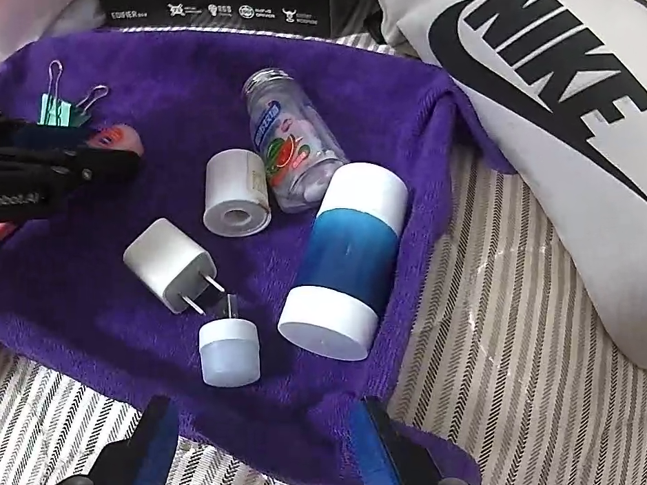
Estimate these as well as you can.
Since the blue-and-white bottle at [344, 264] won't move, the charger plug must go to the right in the image to meet it.
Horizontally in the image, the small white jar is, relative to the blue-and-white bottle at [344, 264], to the left.
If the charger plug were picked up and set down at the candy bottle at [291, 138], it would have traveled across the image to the right.
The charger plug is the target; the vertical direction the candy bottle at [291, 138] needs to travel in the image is down.
